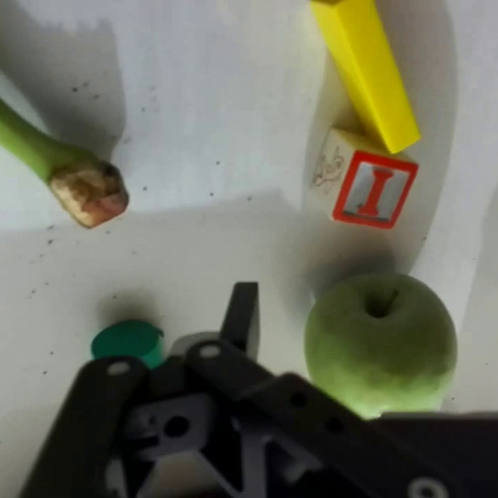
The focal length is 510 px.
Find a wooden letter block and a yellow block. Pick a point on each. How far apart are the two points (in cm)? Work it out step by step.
Wooden letter block: at (363, 177), depth ≈ 20.2 cm
Yellow block: at (375, 64), depth ≈ 18.3 cm
Offset across the image ≈ 3.8 cm
Depth offset = 20.2 − 18.3 = 1.9 cm
Total distance = √(offset across the image² + depth offset²) = √(3.8² + 1.9²) = 4.2 cm
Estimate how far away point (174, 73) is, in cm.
19.0
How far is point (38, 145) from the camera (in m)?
0.17
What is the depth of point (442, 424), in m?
0.10
